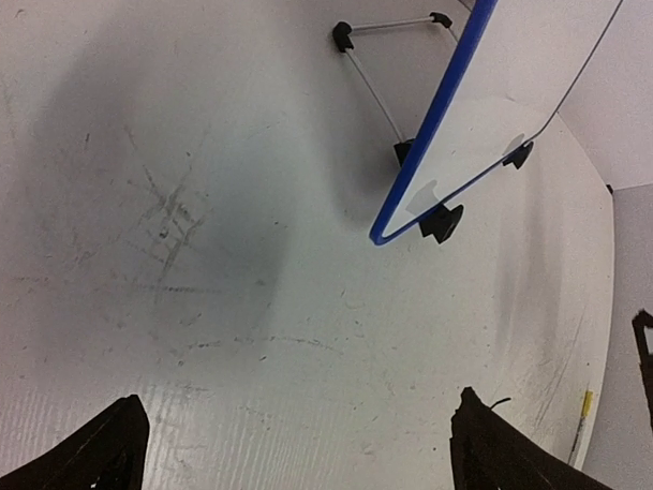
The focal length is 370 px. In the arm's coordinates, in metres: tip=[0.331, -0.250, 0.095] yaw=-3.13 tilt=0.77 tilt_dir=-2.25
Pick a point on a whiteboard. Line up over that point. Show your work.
Whiteboard: pixel (530, 39)
Spot straight below the gripper: (203, 358)
Gap right in the image: about 0.101 m
Gap up in the image: about 0.146 m
Image right, in the arm's axes = (cos(yaw), sin(yaw)) = (cos(-3.13), sin(-3.13)) = (-1.000, -0.012)
Image up, in the arm's axes = (-sin(yaw), cos(yaw)) = (0.012, -1.000)
Move = gap right * image right + gap up * image up = 0.101 * (-1.000, -0.012) + 0.146 * (0.012, -1.000) = (-0.099, -0.147) m
Goal = tip + move = (0.331, -0.250) + (-0.099, -0.147) = (0.232, -0.397) m
Distance to move = sqrt((-0.099)^2 + (-0.147)^2) = 0.177 m
Lined up before moving (within 0.02 m)? 0.177 >= 0.02, so no
